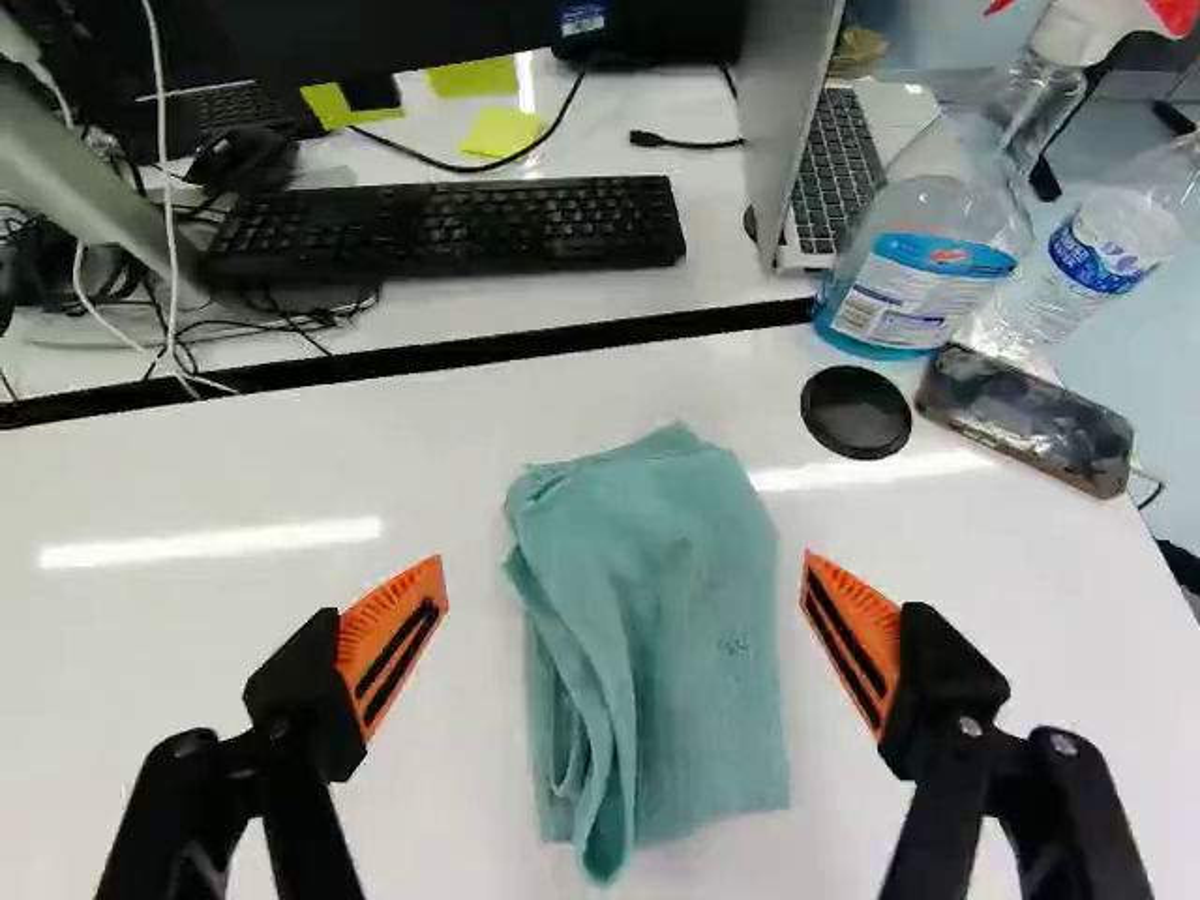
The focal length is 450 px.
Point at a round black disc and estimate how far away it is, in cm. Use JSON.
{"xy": [854, 413], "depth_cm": 37.1}
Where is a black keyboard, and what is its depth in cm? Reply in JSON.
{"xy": [449, 225], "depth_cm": 41.7}
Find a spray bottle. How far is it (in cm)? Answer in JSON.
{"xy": [919, 282], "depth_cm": 31.3}
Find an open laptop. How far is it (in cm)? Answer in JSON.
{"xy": [835, 160], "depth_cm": 46.8}
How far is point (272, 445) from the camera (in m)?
0.365
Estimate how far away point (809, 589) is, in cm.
17.3
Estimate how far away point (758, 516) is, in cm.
31.3
